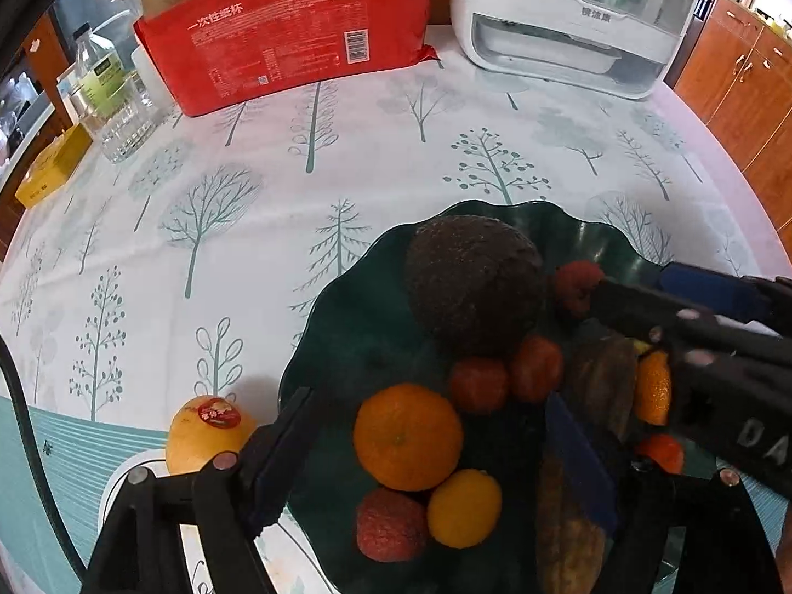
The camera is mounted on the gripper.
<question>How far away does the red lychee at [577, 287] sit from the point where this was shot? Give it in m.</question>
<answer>Approximately 0.163 m</answer>
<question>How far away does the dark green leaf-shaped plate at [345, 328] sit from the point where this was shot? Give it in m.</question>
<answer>Approximately 0.157 m</answer>
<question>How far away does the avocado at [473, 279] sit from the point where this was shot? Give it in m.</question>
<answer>Approximately 0.130 m</answer>
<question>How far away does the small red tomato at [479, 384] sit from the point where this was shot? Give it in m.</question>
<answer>Approximately 0.139 m</answer>
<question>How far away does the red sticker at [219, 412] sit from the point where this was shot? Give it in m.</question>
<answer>Approximately 0.120 m</answer>
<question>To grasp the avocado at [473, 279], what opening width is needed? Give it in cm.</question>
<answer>Approximately 6.0 cm</answer>
